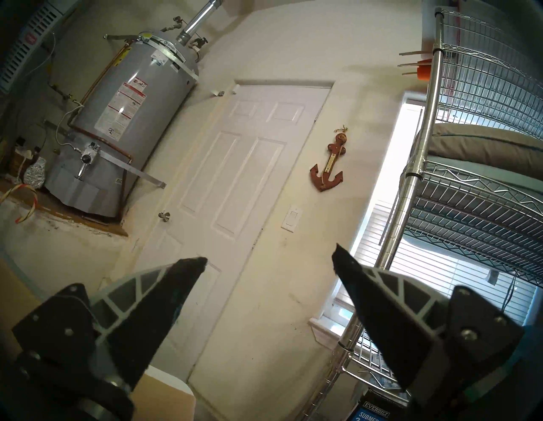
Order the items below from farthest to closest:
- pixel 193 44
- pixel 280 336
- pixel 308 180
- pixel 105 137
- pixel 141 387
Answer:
pixel 193 44 > pixel 105 137 > pixel 308 180 > pixel 280 336 > pixel 141 387

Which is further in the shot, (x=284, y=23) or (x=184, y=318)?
(x=284, y=23)

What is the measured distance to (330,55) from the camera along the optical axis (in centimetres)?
126.2

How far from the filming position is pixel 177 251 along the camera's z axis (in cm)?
126.4

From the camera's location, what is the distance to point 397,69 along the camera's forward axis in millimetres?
1015

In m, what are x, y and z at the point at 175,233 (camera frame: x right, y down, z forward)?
(-0.614, 0.182, 1.324)

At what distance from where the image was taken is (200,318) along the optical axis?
102.8 centimetres

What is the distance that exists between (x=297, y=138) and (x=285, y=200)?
39.2 centimetres

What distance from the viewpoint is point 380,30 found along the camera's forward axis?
1.168m

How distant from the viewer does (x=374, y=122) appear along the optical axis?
38.26 inches

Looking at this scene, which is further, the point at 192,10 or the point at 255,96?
the point at 192,10

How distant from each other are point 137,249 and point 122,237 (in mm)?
156

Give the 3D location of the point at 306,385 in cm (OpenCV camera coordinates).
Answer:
(14.6, 69.8, 69.7)

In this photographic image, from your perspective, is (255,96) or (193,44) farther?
(193,44)

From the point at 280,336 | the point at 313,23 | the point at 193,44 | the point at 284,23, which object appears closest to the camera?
the point at 280,336

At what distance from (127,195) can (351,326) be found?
1850 mm

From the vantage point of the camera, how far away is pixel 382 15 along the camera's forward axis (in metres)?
1.211

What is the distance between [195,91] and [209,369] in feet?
6.845

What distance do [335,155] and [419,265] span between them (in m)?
0.599

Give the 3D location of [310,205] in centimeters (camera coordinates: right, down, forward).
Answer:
(19.5, -0.2, 96.5)

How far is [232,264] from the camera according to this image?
1065 millimetres

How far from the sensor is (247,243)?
1.072 meters

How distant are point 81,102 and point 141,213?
92.2 cm
